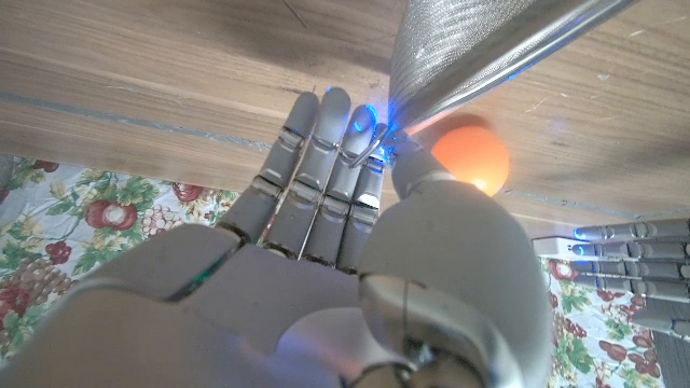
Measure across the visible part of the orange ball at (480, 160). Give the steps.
Actual size ~ 6.8 cm
Opposite edges: (451, 131), (503, 183)
Apparent size = sqrt((503 - 451)**2 + (183 - 131)**2) = 74 px
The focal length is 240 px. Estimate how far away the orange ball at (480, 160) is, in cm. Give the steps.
Distance from the camera = focal length * actual size / apparent size = 240 * 6.8 / 74 = 22.1 cm
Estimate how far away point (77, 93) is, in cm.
26.4
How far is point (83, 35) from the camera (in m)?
0.193
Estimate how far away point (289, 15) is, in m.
0.162
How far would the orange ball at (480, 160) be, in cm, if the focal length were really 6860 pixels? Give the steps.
Distance from the camera = focal length * actual size / apparent size = 6860 * 6.8 / 74 = 630.4 cm
